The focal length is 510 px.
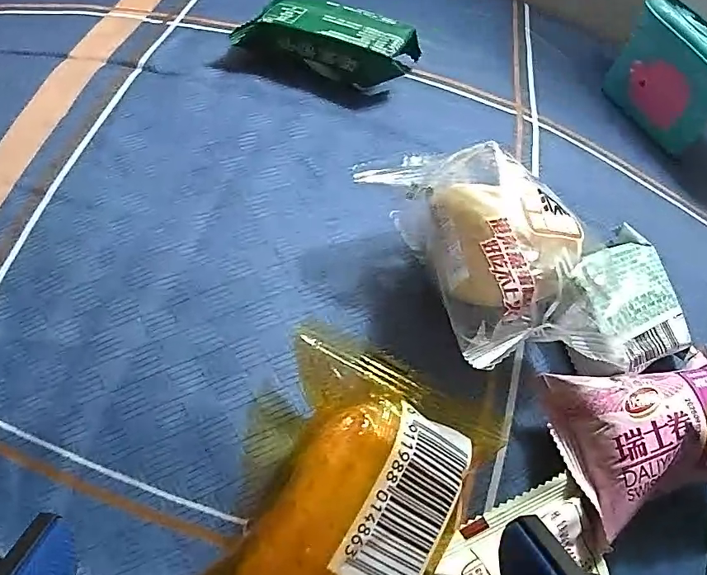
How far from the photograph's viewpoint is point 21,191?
0.591 feet

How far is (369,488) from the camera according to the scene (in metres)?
0.115

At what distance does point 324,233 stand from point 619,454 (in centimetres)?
13.5

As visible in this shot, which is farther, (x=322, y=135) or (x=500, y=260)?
(x=322, y=135)

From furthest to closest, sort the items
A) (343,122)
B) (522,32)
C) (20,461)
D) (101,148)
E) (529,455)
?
(522,32)
(343,122)
(101,148)
(529,455)
(20,461)

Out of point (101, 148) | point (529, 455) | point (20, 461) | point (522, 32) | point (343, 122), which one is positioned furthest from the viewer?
point (522, 32)

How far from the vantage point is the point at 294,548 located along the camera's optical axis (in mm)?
108

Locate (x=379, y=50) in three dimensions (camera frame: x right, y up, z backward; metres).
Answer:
(0.015, 0.111, -0.220)

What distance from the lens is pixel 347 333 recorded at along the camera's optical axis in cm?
18.0

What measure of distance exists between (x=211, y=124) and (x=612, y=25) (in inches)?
12.97

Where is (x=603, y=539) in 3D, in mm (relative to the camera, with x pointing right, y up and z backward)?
(89, -80, -142)

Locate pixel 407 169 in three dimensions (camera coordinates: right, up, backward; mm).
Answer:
(20, 44, -183)

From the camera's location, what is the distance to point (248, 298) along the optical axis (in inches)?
7.02

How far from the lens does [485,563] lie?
13.7 centimetres

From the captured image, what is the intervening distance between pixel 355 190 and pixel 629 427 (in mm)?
139

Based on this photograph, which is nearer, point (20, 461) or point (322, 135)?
point (20, 461)

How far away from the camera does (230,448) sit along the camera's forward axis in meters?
0.153

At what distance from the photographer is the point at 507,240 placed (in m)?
0.145

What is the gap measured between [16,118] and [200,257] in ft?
0.426

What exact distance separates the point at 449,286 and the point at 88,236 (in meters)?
0.134

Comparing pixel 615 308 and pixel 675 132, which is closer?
pixel 615 308

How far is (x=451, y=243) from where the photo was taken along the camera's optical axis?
159mm
